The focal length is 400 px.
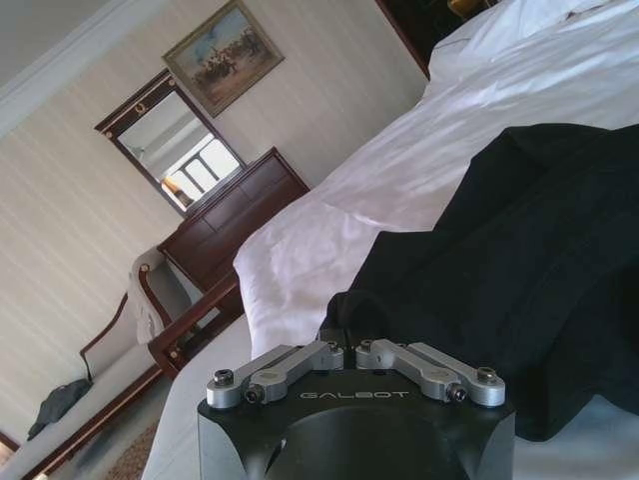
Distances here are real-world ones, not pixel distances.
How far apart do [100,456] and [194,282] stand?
4.570 ft

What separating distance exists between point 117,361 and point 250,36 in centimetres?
282.6

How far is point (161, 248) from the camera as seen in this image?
2886 mm

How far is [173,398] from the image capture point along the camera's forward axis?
4.208 feet

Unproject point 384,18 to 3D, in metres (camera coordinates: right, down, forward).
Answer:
(0.561, -1.973, 3.421)

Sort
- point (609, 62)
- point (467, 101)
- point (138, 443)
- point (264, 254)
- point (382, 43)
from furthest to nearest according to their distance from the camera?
point (382, 43)
point (138, 443)
point (264, 254)
point (467, 101)
point (609, 62)

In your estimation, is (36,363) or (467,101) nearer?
(467,101)

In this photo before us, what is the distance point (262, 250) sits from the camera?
1243 millimetres

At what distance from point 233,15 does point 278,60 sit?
19.11 inches

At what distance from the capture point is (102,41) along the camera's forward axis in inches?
118.36

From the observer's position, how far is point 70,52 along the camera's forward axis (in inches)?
117.03

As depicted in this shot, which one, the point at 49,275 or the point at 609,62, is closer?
the point at 609,62

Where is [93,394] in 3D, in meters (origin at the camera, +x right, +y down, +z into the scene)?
(-1.583, 1.044, 2.721)

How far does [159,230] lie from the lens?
3.28m

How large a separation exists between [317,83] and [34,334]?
312.5cm

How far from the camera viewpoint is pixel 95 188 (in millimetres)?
3140

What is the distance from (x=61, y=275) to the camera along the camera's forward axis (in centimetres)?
316.4

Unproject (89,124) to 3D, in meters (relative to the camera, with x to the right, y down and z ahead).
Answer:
(-1.816, -0.941, 3.071)

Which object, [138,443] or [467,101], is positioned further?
[138,443]

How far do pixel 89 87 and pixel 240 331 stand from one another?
2.73m

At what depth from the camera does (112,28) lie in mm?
3009

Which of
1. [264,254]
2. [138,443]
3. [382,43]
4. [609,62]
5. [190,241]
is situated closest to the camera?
[609,62]

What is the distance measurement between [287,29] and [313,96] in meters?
0.57
